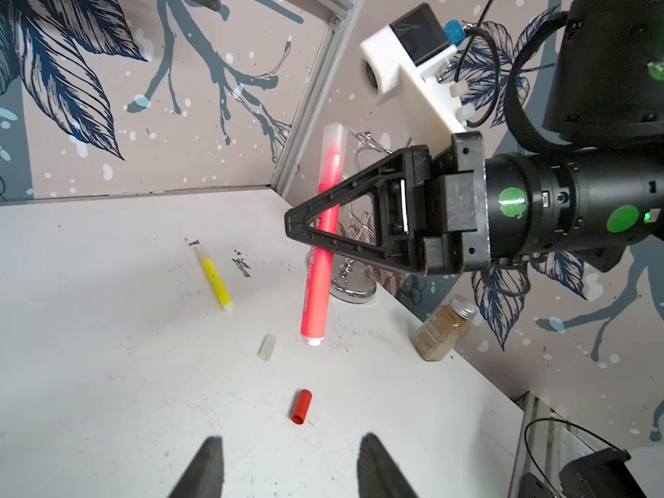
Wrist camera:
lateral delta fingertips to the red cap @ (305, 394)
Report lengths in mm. 21 millimetres to the right or so.
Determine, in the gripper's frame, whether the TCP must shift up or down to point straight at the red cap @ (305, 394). Shift down.
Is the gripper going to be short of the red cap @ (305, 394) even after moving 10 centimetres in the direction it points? yes
